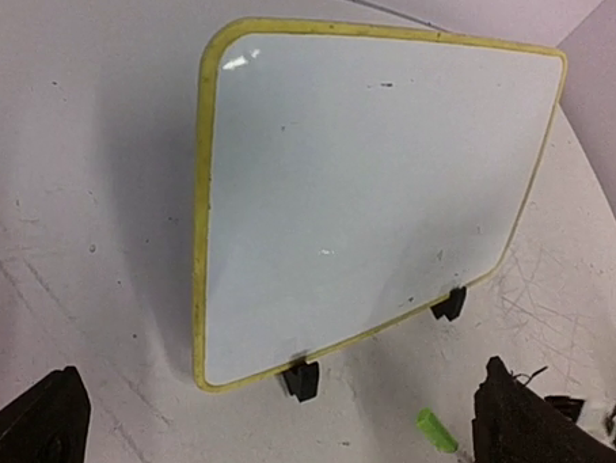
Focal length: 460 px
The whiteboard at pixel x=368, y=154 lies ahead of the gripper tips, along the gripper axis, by 5.9 in.
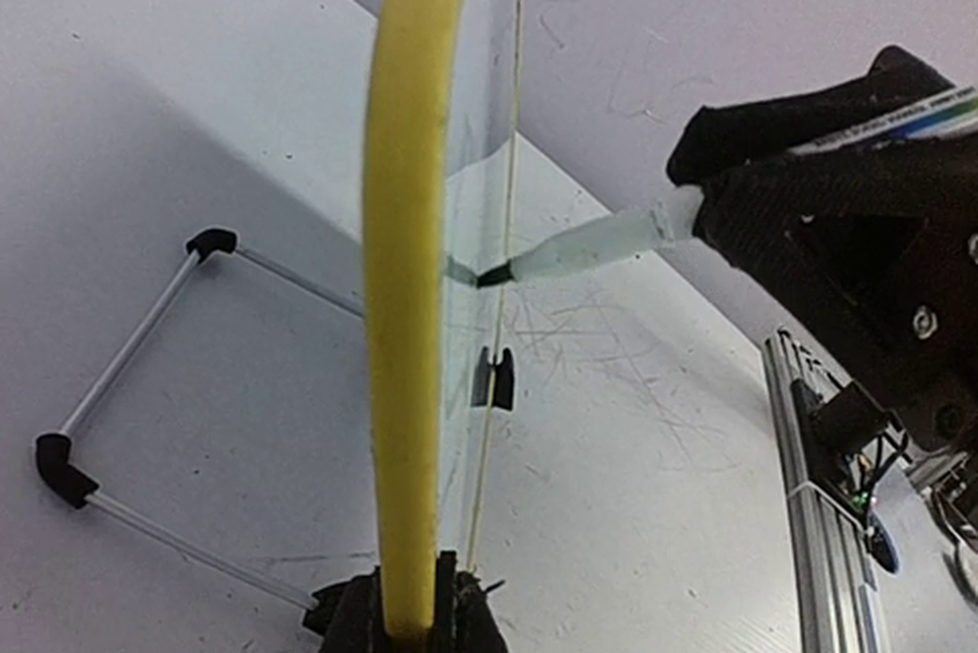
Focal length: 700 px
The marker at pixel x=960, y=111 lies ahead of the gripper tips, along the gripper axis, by 2.4 in.
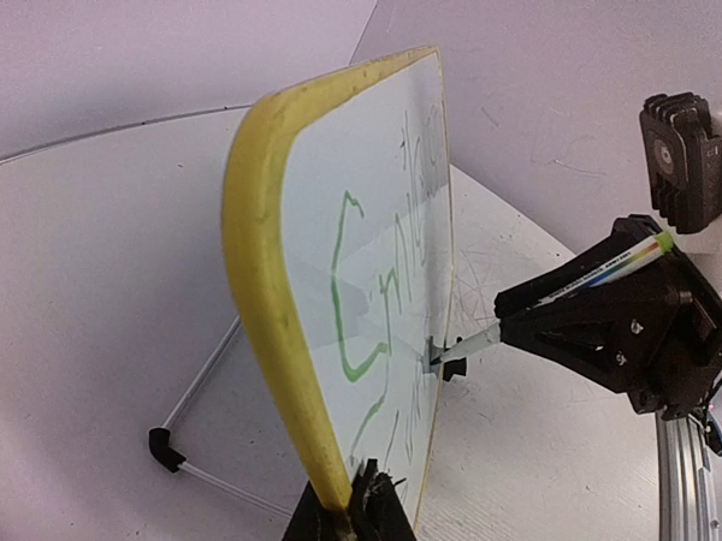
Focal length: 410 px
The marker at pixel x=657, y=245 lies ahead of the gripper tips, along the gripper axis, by 3.2 in.
